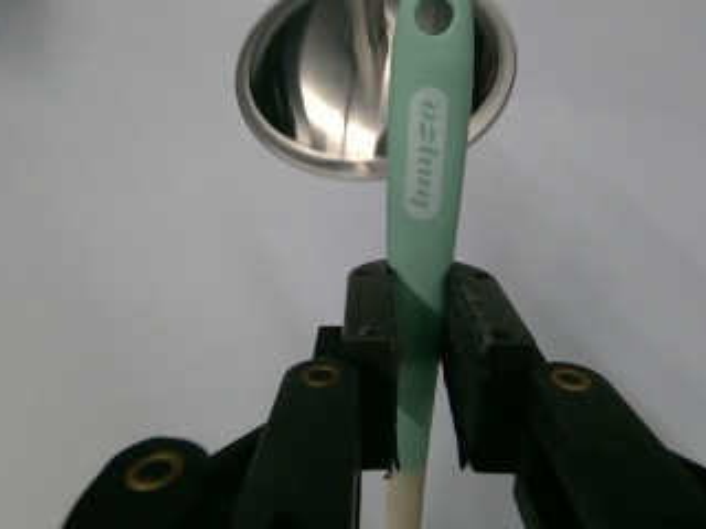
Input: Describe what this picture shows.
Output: Black jaws hold a mint green utensil handle above a pale surface, with a round, shiny metal container behind it.
Input: As seen in the photo, which lies farther from the camera: the spot at column 598, row 34 or the spot at column 316, row 380?
Output: the spot at column 598, row 34
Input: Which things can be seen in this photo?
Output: A mint green utensil handle, a round shiny metal container and a black gripper are in view.
Input: Along the viewing direction, how far away is the spot at column 157, row 78 in millimeters? Roughly is fine.
Output: 276 mm
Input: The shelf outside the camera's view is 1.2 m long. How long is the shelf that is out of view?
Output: The shelf is 1.2 m long.
Input: Camera-to-mint spatula located at column 426, row 199 range in millimeters? Roughly is fine.
Output: 86 mm
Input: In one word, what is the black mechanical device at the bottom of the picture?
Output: Gripper
